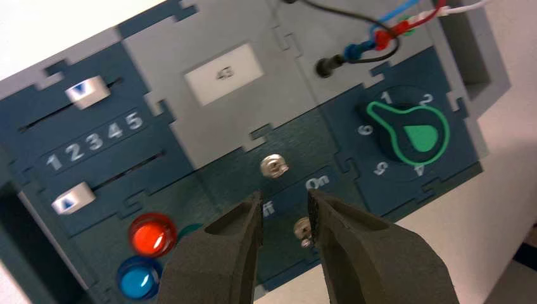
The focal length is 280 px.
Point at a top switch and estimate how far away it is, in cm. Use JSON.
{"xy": [88, 92], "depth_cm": 16.6}
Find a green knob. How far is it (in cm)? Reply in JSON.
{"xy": [415, 126], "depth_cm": 18.6}
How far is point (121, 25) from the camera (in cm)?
17.8
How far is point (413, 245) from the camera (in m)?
0.08
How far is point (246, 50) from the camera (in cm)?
18.9
